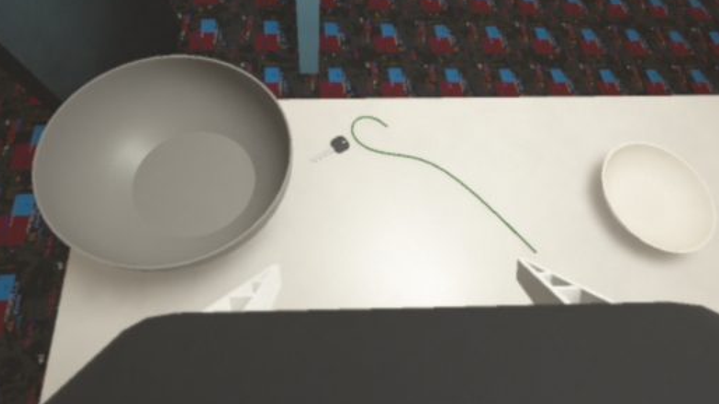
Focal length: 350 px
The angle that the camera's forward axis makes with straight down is 22°.
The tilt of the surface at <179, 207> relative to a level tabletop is 0°.
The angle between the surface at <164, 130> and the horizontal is 33°.
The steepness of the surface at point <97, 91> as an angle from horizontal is 86°.
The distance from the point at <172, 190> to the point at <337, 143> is 192 mm.
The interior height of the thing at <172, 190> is 73 mm.
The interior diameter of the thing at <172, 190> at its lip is 216 mm.
